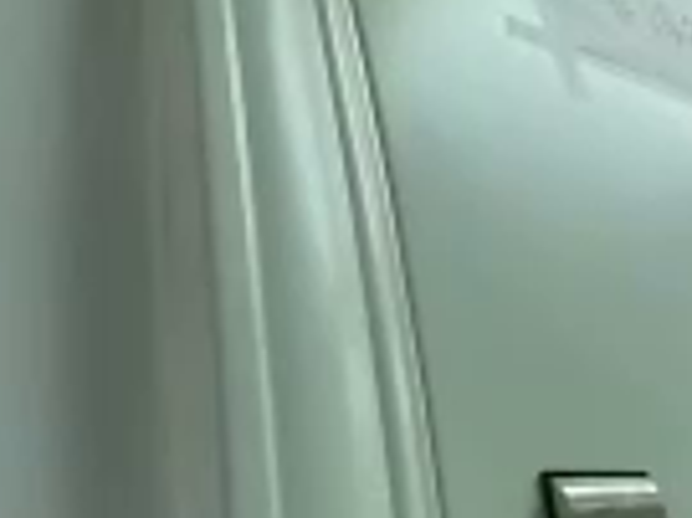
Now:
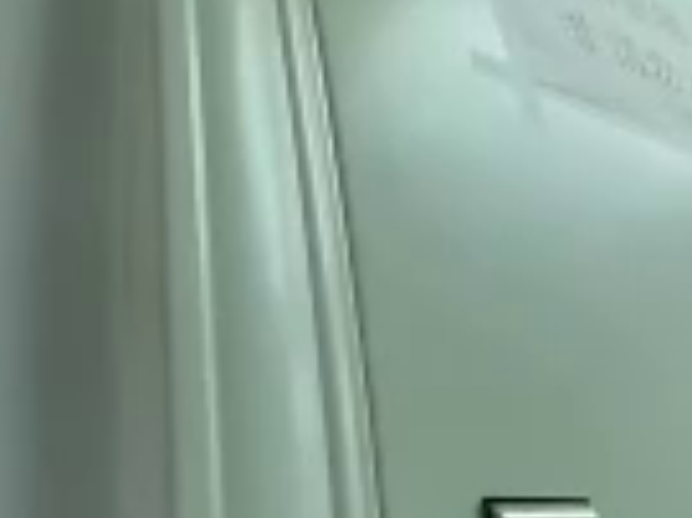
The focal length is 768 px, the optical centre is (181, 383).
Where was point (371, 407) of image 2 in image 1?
[424, 381]
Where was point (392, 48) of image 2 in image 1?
[426, 15]
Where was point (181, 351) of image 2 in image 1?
[232, 321]
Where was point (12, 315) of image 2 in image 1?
[50, 289]
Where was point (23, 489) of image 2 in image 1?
[67, 471]
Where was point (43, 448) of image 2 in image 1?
[87, 428]
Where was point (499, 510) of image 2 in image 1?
[559, 484]
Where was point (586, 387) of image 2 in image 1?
[639, 358]
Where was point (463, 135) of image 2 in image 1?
[503, 102]
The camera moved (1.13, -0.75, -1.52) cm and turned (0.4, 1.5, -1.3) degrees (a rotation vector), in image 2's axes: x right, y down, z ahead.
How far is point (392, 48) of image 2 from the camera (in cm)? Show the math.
Match in image 1: (426, 15)
Lens distortion: too large to triangulate
Depth by eye ≈ 45.1 cm
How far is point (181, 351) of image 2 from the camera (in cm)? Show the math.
Match in image 1: (232, 321)
Lens distortion: small
Without the rotation = (232, 321) rotated by (-0.4, -1.5, 1.3) degrees = (213, 327)
Parallax in x = 213 - 181 = 32 px
Pixels from centre = 213 - 181 = 32 px
Depth = (focal length × move right - pixels from centre × move ahead) / parallax = (768 × 1.13 - 32 × (-1.52)) / 32 = (867.84 - (-48.64)) / 32 = 916.48 / 32 = 28.6 cm
